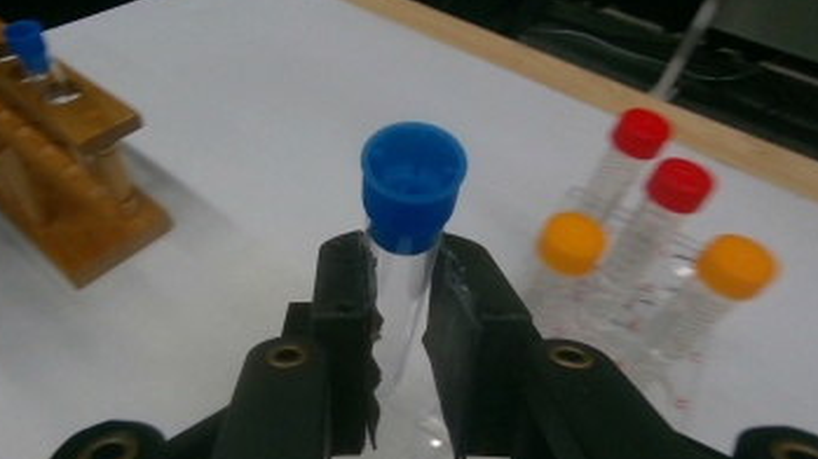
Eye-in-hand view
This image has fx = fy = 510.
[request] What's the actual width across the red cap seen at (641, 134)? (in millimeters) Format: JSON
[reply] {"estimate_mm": 19}
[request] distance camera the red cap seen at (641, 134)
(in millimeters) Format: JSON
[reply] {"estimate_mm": 200}
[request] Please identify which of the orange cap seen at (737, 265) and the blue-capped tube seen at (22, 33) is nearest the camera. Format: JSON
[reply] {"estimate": "orange cap"}
